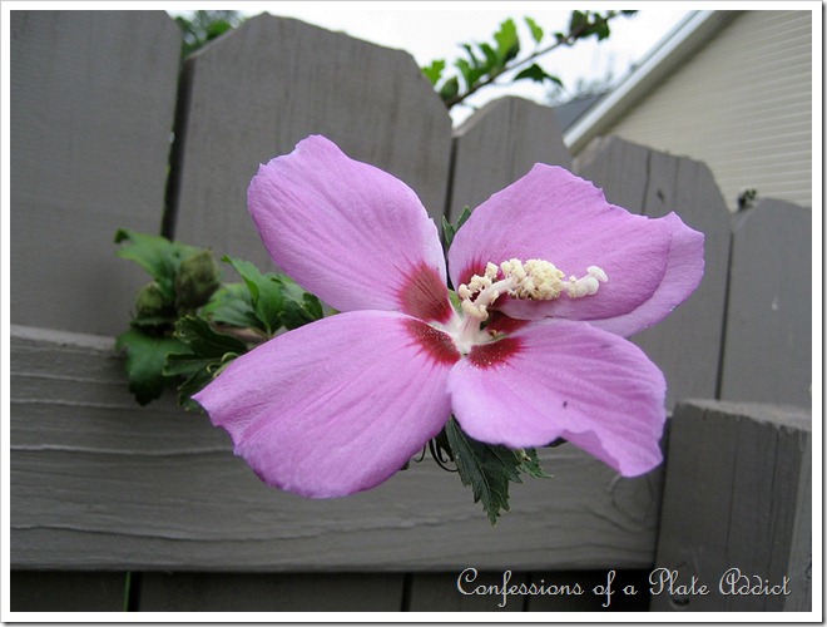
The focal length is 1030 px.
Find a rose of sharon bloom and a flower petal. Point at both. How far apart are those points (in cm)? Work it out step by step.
Rose of sharon bloom: at (439, 350), depth ≈ 22.3 cm
Flower petal: at (335, 401), depth ≈ 20.9 cm
Offset across the image ≈ 2.4 cm
Depth offset = 22.3 − 20.9 = 1.4 cm
Straight-line distance = √(offset across the image² + depth offset²) = √(2.4² + 1.4²) = 2.8 cm
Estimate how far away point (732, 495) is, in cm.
42.8
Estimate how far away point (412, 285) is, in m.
0.23
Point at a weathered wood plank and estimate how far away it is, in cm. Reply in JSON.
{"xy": [246, 523], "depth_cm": 35.5}
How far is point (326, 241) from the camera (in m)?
0.22
